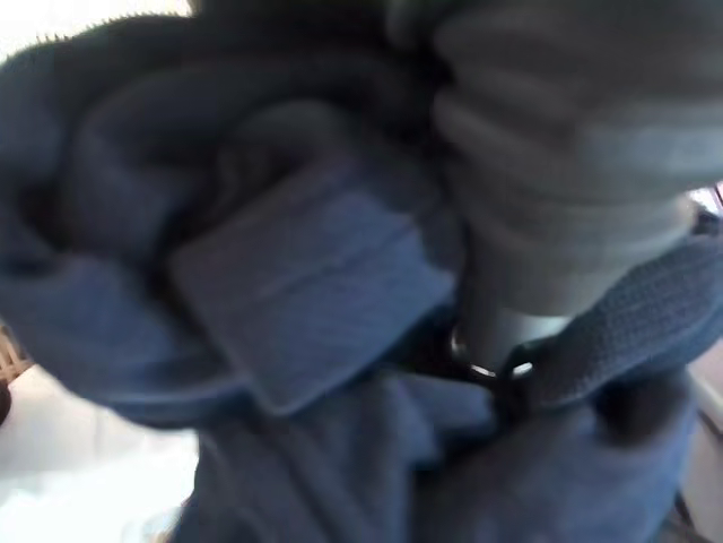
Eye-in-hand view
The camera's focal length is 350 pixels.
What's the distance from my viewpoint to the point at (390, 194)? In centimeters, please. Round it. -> About 7 centimeters.
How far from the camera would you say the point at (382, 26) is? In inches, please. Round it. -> The depth is 3 inches.
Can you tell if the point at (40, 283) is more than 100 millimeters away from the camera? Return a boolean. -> false
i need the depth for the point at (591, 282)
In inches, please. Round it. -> The point at (591, 282) sits about 3 inches away.
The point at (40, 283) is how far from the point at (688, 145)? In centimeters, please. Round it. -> ~11 centimeters
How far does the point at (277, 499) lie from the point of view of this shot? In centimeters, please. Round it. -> Depth: 6 centimeters.
